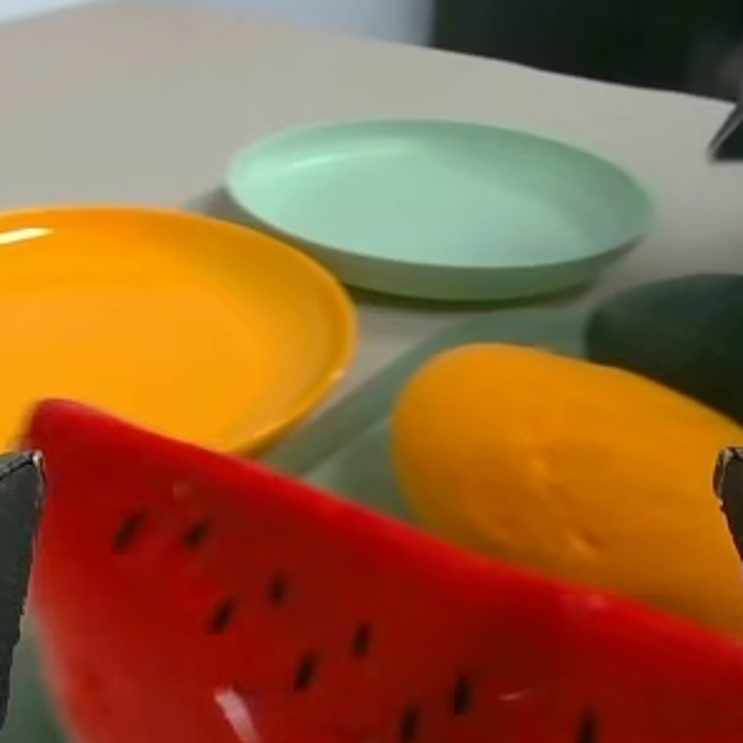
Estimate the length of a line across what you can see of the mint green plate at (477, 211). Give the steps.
Physical size ≈ 19.0 cm
Edge pixels: (233, 201), (652, 219)
Apparent size = √((652 - 233)² + (219 - 201)²) = 419 px
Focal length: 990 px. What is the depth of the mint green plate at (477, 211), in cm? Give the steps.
Depth = focal length · physical size / apparent size = 990 · 19.0 / 419 = 44.9 cm
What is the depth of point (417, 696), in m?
0.147
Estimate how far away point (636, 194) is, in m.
0.459
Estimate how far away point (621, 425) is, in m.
0.224
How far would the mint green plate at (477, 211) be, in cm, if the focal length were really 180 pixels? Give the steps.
Depth = focal length · physical size / apparent size = 180 · 19.0 / 419 = 8.2 cm
